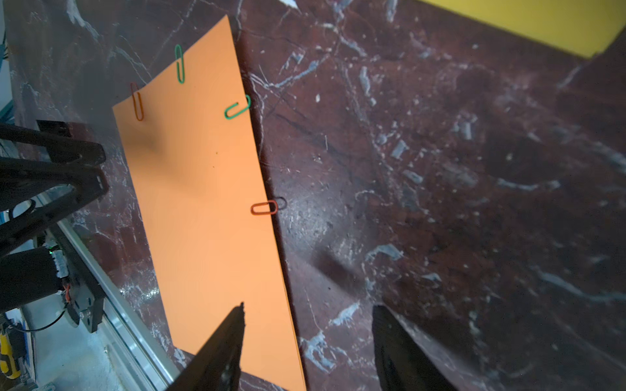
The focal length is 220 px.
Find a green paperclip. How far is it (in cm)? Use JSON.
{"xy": [177, 48], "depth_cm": 14.8}
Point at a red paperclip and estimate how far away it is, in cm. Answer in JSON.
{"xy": [270, 201], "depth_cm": 12.7}
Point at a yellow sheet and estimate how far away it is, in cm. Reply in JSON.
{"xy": [561, 21], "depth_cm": 6.6}
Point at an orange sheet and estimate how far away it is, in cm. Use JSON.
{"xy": [190, 151], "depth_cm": 15.4}
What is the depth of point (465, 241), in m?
0.086
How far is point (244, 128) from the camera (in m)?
0.126
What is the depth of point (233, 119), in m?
0.130
